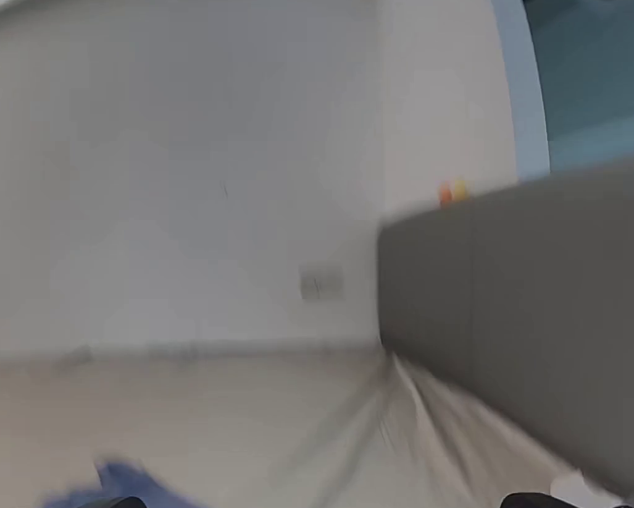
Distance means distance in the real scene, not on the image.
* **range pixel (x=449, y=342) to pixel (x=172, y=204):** 116.1 cm.
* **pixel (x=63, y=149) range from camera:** 129.3 cm.
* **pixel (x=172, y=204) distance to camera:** 138.0 cm.
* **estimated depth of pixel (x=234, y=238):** 142.1 cm.
